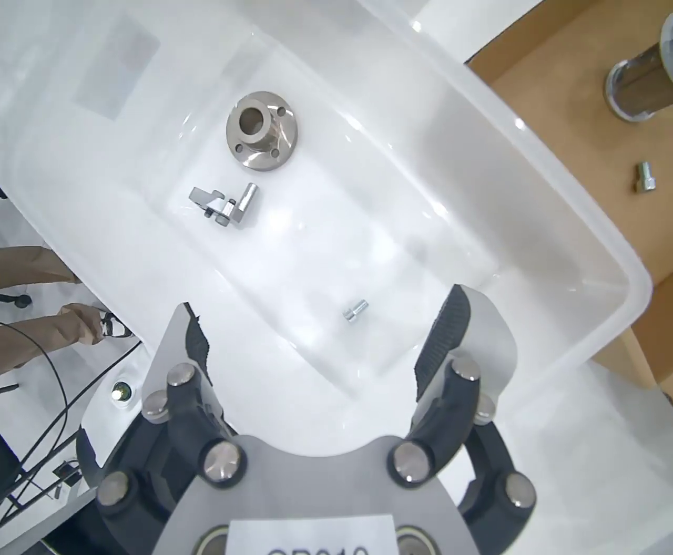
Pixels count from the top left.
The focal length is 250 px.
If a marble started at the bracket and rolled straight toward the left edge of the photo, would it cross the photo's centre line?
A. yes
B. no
B.
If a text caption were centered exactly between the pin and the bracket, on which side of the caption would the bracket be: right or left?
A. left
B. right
A.
